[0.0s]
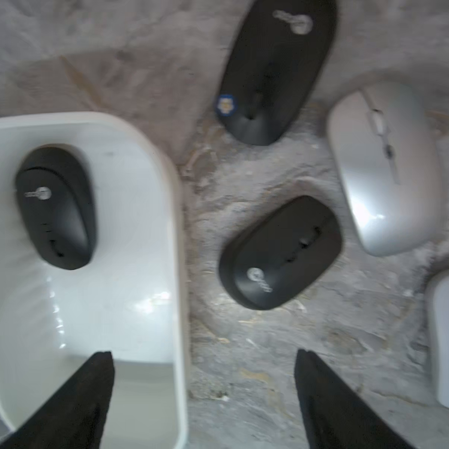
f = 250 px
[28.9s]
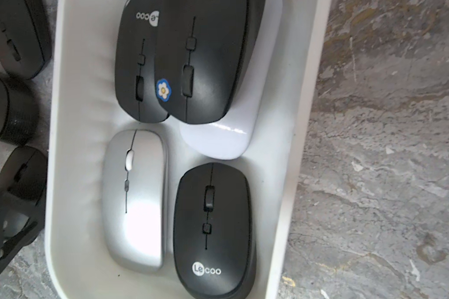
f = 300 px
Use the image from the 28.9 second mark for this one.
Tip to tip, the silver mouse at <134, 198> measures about 4 inches.
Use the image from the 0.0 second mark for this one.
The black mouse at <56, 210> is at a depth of 8 inches.
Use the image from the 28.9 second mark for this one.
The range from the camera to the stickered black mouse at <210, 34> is 6 inches.
